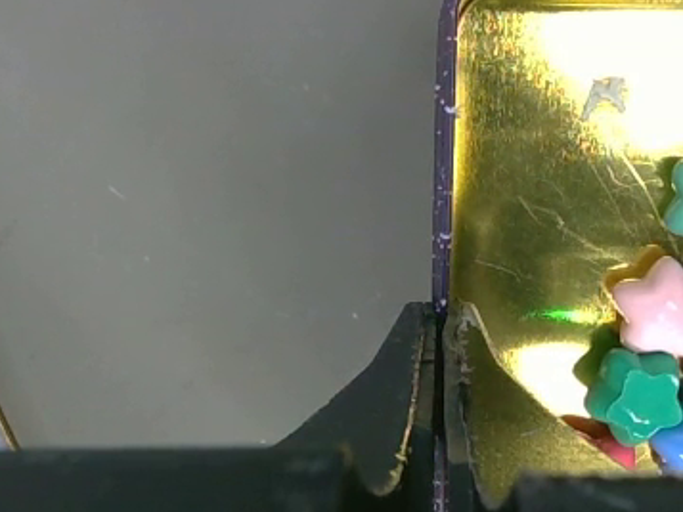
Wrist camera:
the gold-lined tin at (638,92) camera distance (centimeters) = 16.4
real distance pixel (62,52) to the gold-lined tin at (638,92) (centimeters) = 18.1
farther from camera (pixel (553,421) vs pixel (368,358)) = pixel (368,358)
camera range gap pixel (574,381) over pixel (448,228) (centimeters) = 4.3
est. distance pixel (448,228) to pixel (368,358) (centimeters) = 10.4
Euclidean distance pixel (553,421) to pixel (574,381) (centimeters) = 10.5
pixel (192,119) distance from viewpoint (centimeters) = 23.9
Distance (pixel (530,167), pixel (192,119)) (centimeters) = 11.4
